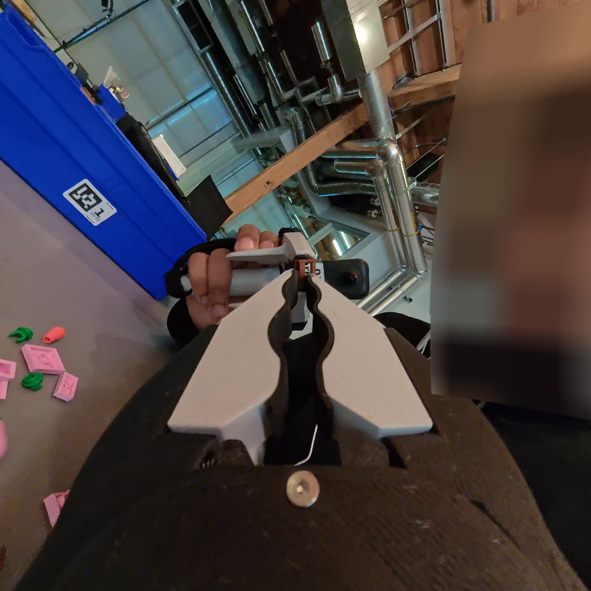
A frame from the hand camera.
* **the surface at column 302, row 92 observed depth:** 3.773 meters
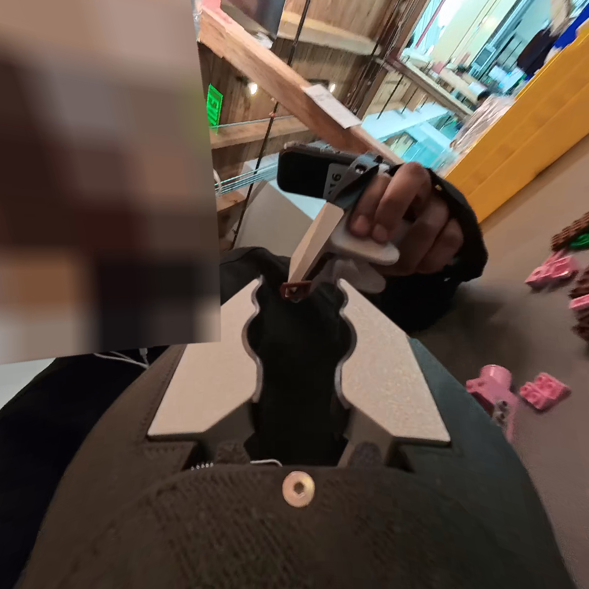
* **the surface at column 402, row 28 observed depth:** 4.831 meters
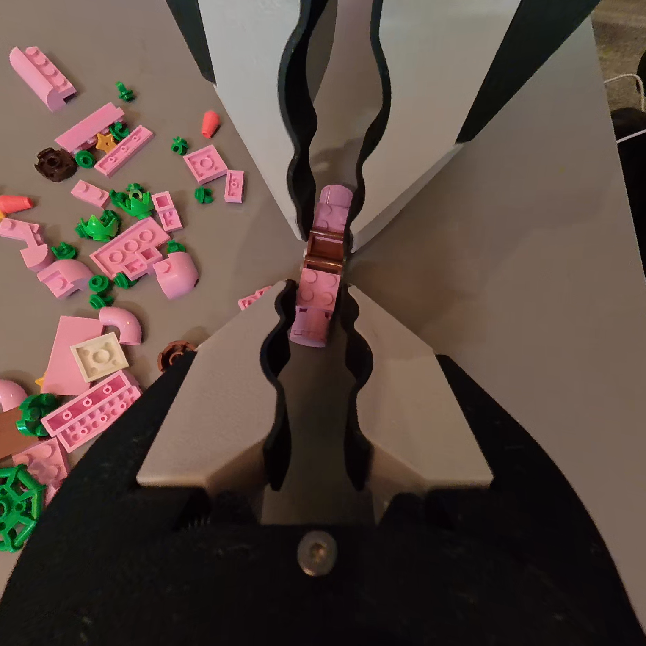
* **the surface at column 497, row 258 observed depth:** 0.174 meters
